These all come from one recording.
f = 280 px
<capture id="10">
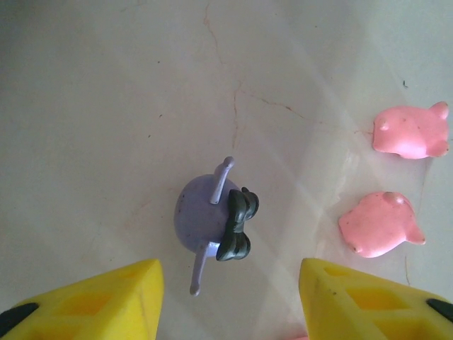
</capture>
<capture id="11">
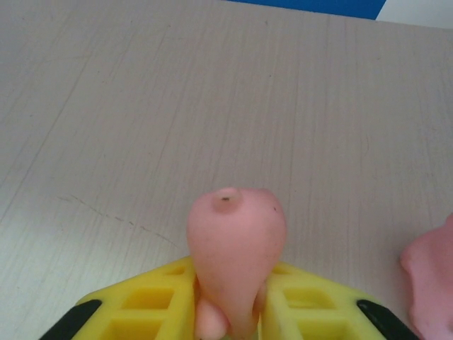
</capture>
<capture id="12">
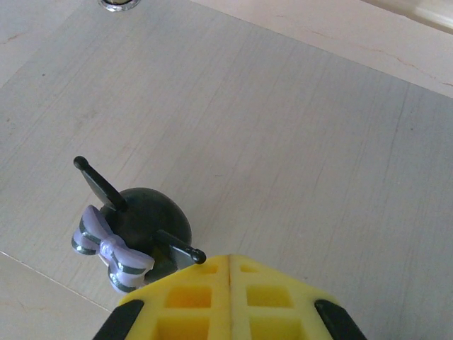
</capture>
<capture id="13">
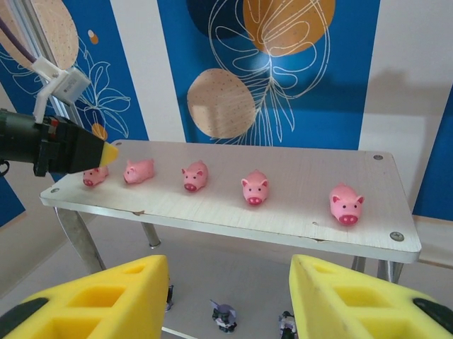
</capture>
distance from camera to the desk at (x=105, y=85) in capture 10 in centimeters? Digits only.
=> 16.5
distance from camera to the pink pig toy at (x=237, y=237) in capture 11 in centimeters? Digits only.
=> 7.3
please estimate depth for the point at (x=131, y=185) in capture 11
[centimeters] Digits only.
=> 11.6
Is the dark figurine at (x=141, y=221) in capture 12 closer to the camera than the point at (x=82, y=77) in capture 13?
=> yes
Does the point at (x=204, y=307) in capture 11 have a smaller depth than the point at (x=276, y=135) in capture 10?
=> yes
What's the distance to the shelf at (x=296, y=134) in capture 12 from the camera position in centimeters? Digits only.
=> 16.6
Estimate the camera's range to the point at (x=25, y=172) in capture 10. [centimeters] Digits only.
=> 15.5
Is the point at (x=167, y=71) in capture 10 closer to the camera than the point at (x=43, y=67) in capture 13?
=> yes
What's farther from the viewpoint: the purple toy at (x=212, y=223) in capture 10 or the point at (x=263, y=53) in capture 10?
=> point at (x=263, y=53) in capture 10
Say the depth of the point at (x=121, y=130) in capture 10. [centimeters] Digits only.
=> 16.4
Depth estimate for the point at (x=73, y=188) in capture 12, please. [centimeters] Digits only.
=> 15.0
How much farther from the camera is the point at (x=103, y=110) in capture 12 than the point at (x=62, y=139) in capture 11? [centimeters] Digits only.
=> 4.3
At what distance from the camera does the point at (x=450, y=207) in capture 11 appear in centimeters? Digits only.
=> 11.5
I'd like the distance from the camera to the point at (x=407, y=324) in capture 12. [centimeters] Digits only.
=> 13.1
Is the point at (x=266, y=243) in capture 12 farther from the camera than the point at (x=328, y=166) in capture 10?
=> no
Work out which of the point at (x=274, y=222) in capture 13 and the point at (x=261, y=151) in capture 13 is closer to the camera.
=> point at (x=274, y=222) in capture 13
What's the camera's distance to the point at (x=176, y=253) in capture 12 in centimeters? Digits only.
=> 8.8
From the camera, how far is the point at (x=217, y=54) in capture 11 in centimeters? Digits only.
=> 14.9
